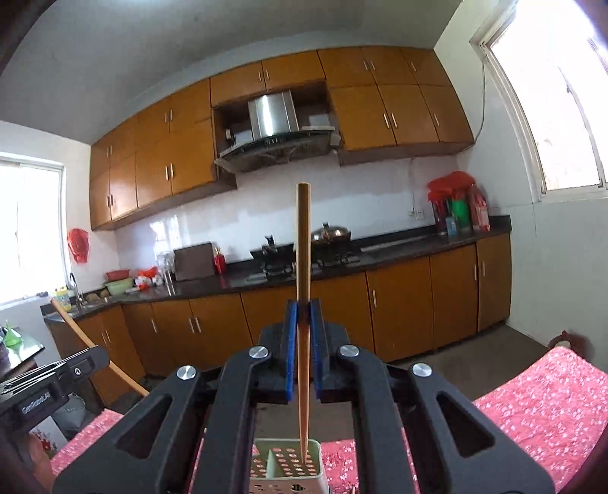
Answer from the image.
Which is the far one, the surface at [478, 210] or the surface at [140, 117]? Format: JSON Answer: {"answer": "surface at [140, 117]"}
What's the camera depth reading for the surface at [499, 251]? In m, please. Format: JSON Answer: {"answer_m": 1.21}
Work out how far the surface at [314, 276] is from the camera's viewpoint. In m, please. Format: JSON Answer: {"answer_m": 1.31}
Check whether the distance from the camera to the surface at [398, 356] is below 0.83 m. Format: JSON Answer: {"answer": false}
Determine the distance from the surface at [314, 276] to the surface at [140, 117]. In m, please. Format: JSON Answer: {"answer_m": 2.08}
